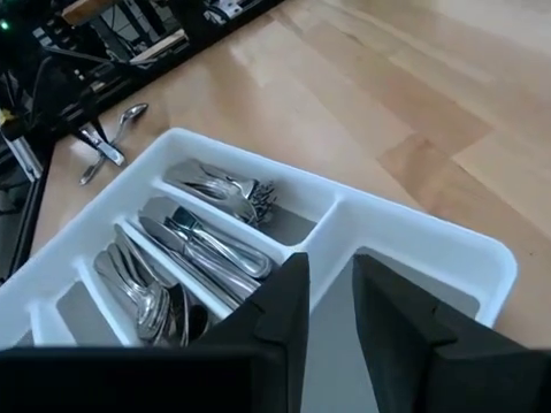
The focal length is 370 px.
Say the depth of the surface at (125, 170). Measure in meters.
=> 0.438 m
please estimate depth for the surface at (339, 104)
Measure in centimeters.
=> 42.3 cm
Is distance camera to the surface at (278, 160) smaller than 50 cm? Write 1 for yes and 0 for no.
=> 1
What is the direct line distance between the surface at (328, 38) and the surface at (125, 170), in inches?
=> 13.1 in
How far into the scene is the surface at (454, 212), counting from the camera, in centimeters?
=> 27.6 cm
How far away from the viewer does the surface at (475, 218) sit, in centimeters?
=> 26.6 cm
